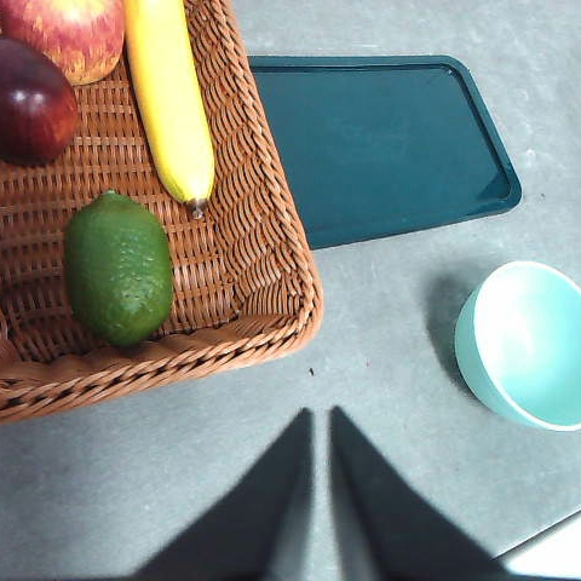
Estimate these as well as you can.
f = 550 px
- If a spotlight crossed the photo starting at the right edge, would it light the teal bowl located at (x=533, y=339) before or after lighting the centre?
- Before.
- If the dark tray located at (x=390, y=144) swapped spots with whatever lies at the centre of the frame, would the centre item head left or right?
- Right.
